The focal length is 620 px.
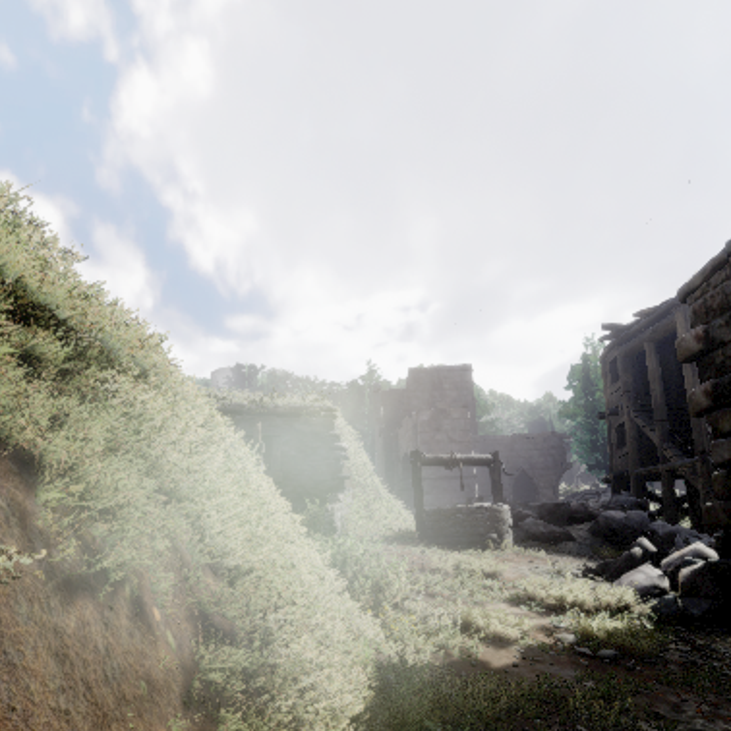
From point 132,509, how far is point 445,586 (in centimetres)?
652

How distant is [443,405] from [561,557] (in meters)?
19.6

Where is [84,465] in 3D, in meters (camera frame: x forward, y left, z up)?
(2.36, 1.12, -0.40)

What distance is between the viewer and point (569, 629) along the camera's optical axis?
23.6 ft

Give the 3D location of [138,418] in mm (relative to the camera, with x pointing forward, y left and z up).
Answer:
(2938, 1116, -267)

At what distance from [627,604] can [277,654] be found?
678 cm

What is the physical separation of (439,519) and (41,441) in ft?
36.2

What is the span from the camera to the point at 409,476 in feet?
119

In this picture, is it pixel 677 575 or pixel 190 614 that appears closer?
pixel 190 614

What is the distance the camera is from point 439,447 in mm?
31363

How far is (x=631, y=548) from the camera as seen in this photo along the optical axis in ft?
36.9

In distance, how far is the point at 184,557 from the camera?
280 cm

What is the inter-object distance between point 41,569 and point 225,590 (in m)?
1.01

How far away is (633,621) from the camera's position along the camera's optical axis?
24.2 ft

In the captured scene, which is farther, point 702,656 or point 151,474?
point 702,656

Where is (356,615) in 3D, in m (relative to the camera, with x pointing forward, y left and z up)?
(5.37, 0.09, -2.26)

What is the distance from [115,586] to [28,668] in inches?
21.4

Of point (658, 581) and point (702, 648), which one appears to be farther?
point (658, 581)

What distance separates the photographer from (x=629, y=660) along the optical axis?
6349 millimetres

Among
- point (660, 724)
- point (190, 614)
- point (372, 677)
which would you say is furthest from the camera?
point (660, 724)

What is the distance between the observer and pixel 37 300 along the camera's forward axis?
2.62 metres

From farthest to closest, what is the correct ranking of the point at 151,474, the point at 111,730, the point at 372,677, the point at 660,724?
1. the point at 660,724
2. the point at 372,677
3. the point at 151,474
4. the point at 111,730

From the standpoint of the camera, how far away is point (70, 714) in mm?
1758
